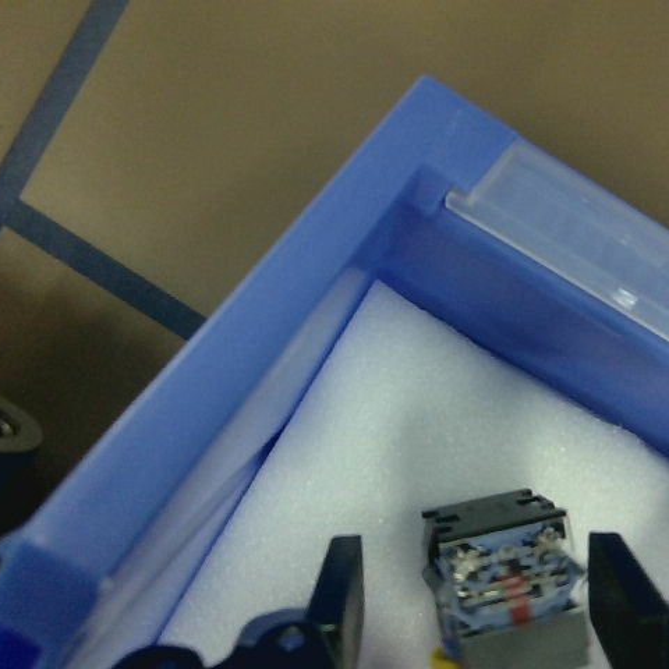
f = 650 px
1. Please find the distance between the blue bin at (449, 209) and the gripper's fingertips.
Measured from the fingertips, the blue bin at (449, 209) is 87 mm away.
